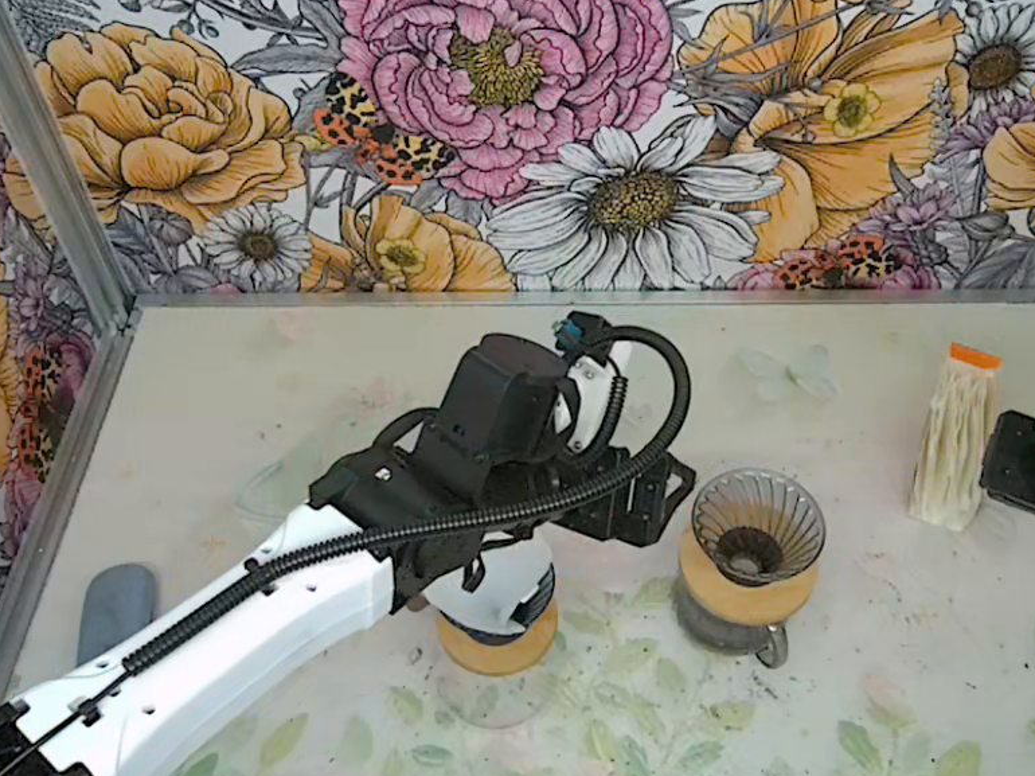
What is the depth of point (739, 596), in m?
0.87
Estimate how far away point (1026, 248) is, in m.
1.24
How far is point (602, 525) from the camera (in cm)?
68.4
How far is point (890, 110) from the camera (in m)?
1.09
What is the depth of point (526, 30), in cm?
101.3
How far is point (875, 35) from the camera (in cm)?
102.3
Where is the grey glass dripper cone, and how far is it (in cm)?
(766, 529), 89.7 cm
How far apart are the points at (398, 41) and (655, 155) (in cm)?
30.0
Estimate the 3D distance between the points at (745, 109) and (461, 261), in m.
0.38
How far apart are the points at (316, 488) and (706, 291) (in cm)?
81.1
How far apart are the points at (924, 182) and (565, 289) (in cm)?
43.8
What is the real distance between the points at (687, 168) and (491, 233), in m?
0.24
